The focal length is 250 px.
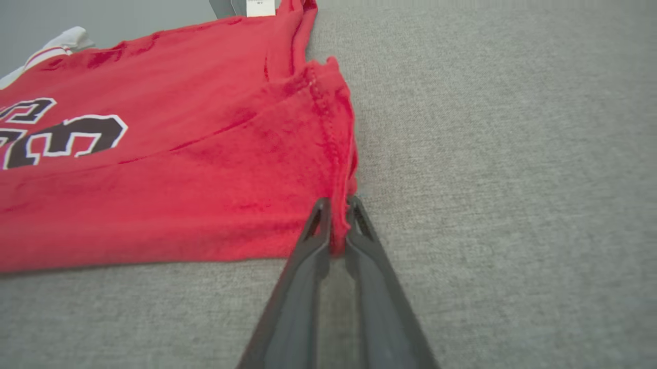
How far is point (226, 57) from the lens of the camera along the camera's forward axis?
0.611ft

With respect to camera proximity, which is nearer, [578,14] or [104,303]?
[104,303]

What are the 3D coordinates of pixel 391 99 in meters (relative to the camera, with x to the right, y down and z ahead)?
(0.034, -0.047, 0.140)

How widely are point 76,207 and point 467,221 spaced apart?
0.180 m

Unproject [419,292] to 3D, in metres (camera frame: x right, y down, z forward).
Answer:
(0.031, 0.037, 0.088)

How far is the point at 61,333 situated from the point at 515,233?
0.183m

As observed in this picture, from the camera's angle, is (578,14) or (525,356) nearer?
(525,356)

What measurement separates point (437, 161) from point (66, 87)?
27.9 cm

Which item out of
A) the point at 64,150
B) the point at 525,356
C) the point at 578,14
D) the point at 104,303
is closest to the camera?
the point at 525,356

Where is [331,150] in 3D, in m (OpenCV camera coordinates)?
(0.001, -0.016, 0.114)

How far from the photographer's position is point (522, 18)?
6.92 inches

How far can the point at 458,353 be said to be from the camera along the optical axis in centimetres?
7.8

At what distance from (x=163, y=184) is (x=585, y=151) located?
0.638ft

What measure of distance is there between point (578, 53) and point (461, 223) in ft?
0.483

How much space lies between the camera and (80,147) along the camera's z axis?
146 mm

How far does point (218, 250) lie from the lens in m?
0.103

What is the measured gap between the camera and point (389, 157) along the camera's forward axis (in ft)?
0.390

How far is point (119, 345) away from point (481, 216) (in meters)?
0.147

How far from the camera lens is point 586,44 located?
0.499ft

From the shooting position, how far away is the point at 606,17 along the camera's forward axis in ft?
0.557

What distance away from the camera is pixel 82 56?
0.225 m

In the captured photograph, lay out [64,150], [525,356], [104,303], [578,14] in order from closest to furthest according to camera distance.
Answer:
[525,356] < [104,303] < [64,150] < [578,14]

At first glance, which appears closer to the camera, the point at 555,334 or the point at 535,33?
the point at 555,334
